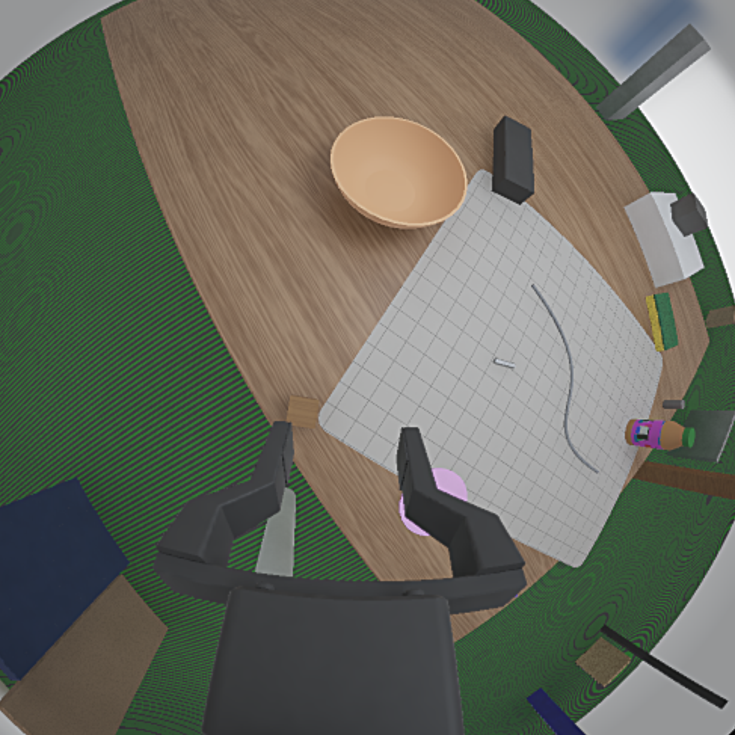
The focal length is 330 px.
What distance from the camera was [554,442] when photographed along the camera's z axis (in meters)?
0.421

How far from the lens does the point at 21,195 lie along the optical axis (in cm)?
97.5

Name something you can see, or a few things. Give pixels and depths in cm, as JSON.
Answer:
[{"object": "bowl", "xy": [397, 172], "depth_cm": 39.2}, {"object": "block", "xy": [302, 411], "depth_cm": 32.9}, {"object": "box", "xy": [663, 239], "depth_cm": 43.9}, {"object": "bottle", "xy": [658, 433], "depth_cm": 38.2}, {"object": "sponge", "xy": [661, 322], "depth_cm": 46.1}]

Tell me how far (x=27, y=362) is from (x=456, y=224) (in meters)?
1.870

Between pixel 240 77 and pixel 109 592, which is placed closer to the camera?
pixel 240 77

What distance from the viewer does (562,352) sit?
0.431 metres

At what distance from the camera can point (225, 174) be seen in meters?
0.353

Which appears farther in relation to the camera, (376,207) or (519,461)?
(519,461)

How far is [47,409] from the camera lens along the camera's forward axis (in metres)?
1.016

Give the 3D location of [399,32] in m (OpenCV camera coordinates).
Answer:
(0.077, -0.684, 0.427)

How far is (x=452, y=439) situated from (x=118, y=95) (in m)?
2.500

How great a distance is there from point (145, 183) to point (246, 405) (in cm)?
118.8

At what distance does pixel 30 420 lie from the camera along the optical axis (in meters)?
0.986

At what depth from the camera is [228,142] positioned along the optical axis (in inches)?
13.97

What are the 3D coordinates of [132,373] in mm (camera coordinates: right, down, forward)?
(-969, 31, 1125)

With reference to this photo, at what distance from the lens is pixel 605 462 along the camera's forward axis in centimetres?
44.3

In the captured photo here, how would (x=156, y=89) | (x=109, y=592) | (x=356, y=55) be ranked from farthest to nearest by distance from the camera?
(x=109, y=592) → (x=356, y=55) → (x=156, y=89)

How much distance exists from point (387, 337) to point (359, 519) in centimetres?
21.8
